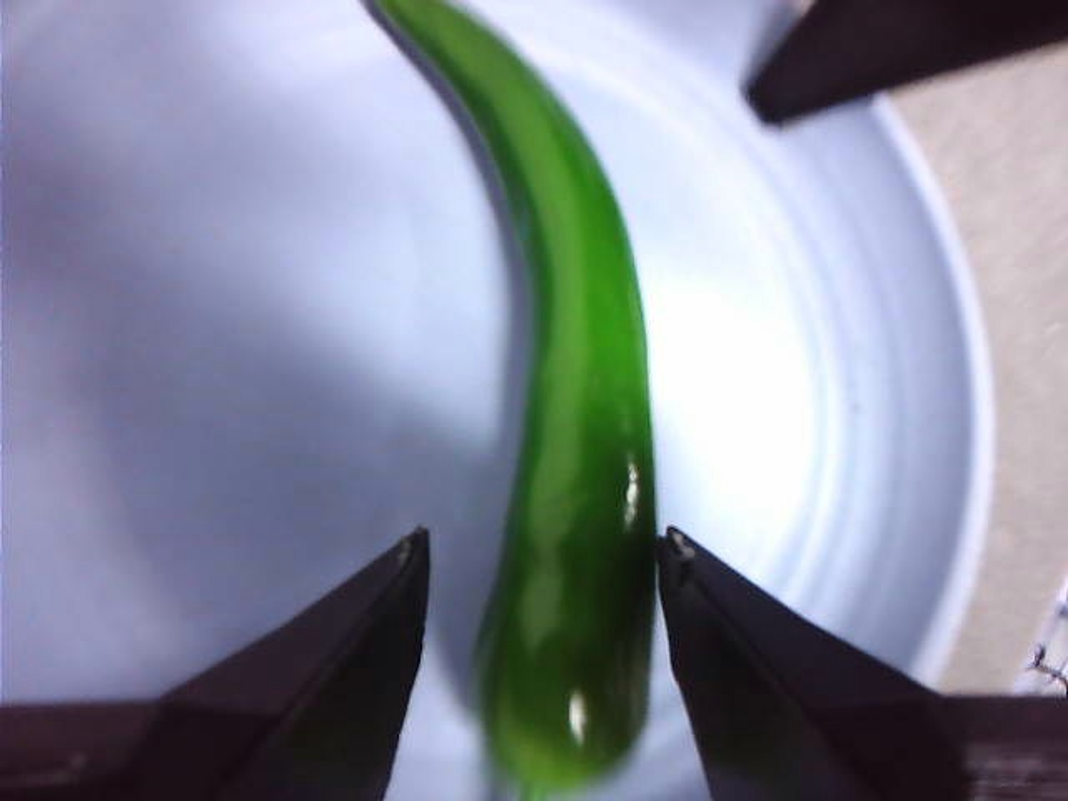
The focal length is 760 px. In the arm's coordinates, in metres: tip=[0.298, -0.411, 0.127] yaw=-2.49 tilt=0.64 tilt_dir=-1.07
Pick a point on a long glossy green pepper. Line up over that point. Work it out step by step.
Long glossy green pepper: at (578, 466)
Where the gripper would land: (533, 564)
Offset right in the image ≈ 0.009 m
Offset up in the image ≈ 0.021 m
Image right, in the arm's axes = (cos(yaw), sin(yaw)) = (cos(-2.49), sin(-2.49)) = (-0.795, -0.606)
Image up, in the arm's axes = (-sin(yaw), cos(yaw)) = (0.606, -0.795)
Move = offset right * image right + offset up * image up = 0.009 * (-0.795, -0.606) + 0.021 * (0.606, -0.795) = (0.006, -0.022) m
Target = tip + move = (0.298, -0.411) + (0.006, -0.022) = (0.304, -0.433) m
Length of the move = sqrt(0.006^2 + (-0.022)^2) = 0.023 m
Lined up already (within 0.02 m)? 0.023 >= 0.02, so no
